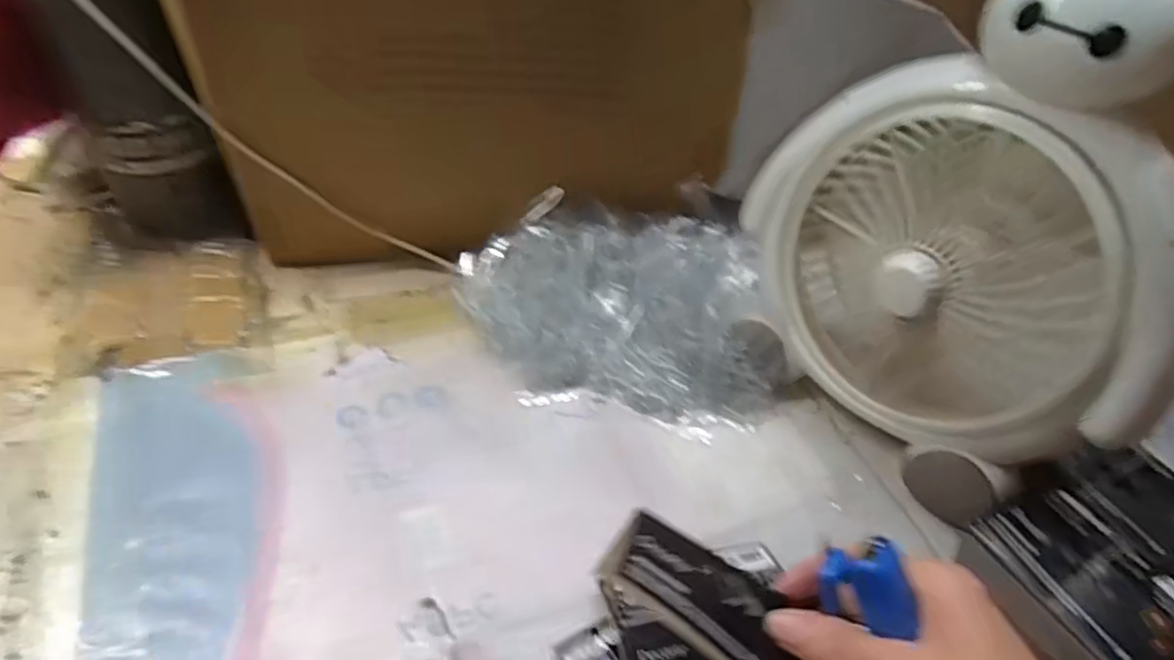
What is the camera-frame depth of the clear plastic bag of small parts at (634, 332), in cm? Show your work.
Edge pixels: (455, 282), (759, 306)
Physical size across the line of sight ≈ 23.1 cm
Apparent size = √((759 - 455)² + (306 - 282)²) = 305 px
Focal length ≈ 670 px
Distance = focal length · physical size / apparent size = 670 · 23.1 / 305 = 50.7 cm
